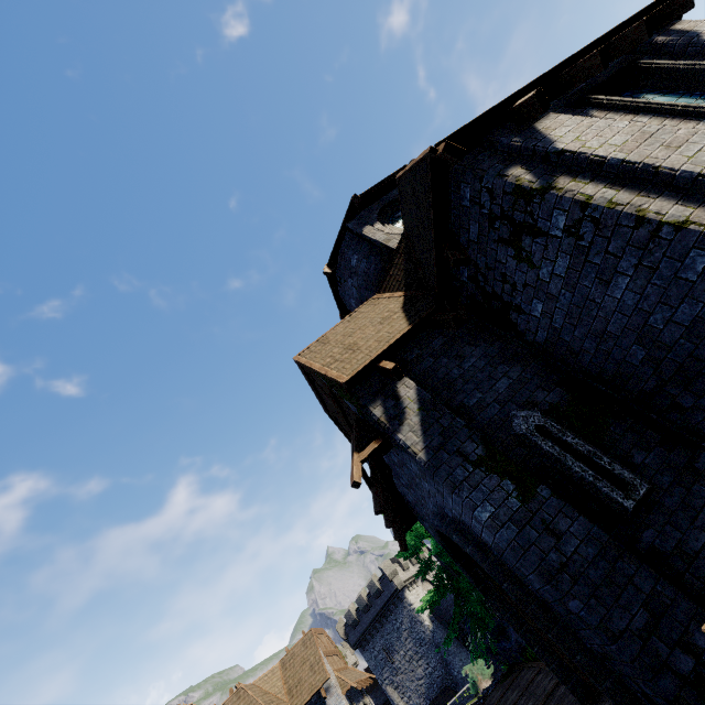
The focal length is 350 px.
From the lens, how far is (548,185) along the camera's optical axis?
4.54 metres

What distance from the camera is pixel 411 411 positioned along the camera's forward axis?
20.1ft

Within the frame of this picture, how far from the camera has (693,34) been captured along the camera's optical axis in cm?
581

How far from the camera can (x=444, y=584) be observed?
655 inches

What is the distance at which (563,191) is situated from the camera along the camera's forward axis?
4.41m

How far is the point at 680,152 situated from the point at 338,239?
9.27 metres

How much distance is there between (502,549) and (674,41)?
28.3 ft

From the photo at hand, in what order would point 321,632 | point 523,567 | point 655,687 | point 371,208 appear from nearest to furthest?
point 655,687 < point 523,567 < point 371,208 < point 321,632

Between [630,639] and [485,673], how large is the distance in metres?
26.3

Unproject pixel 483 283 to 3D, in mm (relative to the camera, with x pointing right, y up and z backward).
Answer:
(2400, 1266, -6480)

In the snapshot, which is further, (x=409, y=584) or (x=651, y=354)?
(x=409, y=584)

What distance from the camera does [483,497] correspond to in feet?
16.5

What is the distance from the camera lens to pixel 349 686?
73.0ft

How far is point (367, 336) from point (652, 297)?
4.90 meters

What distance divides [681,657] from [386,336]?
5.74m

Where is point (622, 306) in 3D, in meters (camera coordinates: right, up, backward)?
(3.57, 0.60, -4.65)

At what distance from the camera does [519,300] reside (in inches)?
237

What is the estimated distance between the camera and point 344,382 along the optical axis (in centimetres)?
634

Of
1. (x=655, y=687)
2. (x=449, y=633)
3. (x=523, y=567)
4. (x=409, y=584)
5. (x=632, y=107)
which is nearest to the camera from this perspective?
(x=655, y=687)

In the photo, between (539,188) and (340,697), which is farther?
(340,697)

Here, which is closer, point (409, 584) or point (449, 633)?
point (449, 633)

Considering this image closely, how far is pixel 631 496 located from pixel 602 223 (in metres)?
3.60

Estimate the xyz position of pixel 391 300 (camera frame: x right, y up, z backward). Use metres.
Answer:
(1.03, 1.38, -9.31)
